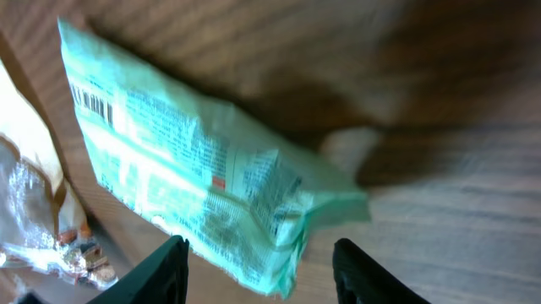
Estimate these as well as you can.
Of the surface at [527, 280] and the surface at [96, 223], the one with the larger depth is the surface at [96, 223].
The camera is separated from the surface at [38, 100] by 16.1 cm.
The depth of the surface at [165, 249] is 7.7 cm.
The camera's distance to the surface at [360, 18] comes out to 7.2 cm.
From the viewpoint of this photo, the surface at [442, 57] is 6.9 cm away.
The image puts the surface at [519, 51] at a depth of 6.3 cm.
